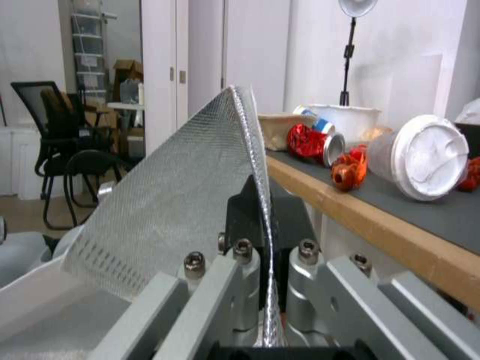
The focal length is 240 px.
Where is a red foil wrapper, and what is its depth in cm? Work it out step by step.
Position in the image: (305, 143)
Endpoints: (303, 158), (313, 130)
Apparent span = √((313 - 303)² + (158 - 130)²) = 30 px
Physical span ≈ 6.5 cm
Depth = focal length × physical span / apparent span = 240 × 6.5 / 30 = 52.0 cm
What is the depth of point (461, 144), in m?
0.305
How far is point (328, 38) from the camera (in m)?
1.227
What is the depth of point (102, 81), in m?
3.114
